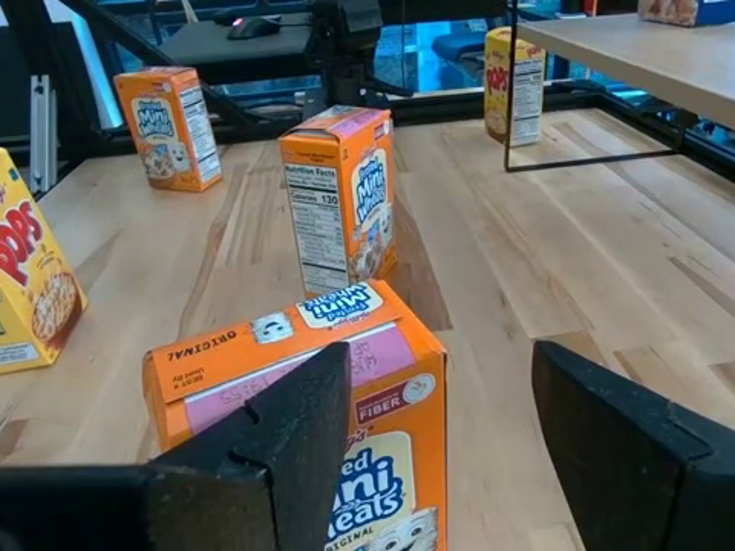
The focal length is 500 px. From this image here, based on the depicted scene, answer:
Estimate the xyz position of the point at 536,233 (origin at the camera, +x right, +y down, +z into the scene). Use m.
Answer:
(0.145, -0.036, 0.416)

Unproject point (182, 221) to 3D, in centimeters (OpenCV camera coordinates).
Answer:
(-18.0, -5.3, 49.9)

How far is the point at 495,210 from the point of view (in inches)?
18.07

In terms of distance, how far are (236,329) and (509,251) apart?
302 millimetres

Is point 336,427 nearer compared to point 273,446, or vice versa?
point 273,446

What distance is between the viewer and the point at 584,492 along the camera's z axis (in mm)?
80

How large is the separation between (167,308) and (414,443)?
28.4cm

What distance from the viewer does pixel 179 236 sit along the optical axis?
47.1cm

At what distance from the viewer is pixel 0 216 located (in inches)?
12.09

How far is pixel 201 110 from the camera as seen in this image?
0.54 meters

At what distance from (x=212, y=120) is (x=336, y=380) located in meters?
0.69

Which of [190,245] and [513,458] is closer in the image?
[513,458]

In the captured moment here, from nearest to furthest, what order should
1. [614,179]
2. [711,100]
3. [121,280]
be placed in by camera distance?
[711,100] < [121,280] < [614,179]

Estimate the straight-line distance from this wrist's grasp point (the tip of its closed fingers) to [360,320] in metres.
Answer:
0.03

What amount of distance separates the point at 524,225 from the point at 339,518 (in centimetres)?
34.0

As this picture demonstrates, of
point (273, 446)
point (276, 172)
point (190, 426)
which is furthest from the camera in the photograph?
point (276, 172)

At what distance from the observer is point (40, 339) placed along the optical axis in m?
0.32

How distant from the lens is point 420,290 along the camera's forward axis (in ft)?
1.19

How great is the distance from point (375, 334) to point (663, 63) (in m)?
0.26

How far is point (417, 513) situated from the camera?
0.522 feet

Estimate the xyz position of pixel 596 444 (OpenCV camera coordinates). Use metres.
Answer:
(0.036, 0.026, 0.075)

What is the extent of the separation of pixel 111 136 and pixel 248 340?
0.68m

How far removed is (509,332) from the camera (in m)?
0.31

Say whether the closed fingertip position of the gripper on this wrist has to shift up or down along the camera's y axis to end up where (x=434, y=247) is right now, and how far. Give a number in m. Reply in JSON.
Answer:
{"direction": "up", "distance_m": 0.042}

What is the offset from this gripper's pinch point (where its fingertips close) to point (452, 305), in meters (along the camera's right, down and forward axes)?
(0.041, 0.002, 0.235)

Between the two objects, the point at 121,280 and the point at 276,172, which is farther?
the point at 276,172

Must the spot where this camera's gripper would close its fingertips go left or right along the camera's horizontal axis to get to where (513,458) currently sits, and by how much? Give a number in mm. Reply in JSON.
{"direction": "right", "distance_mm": 53}
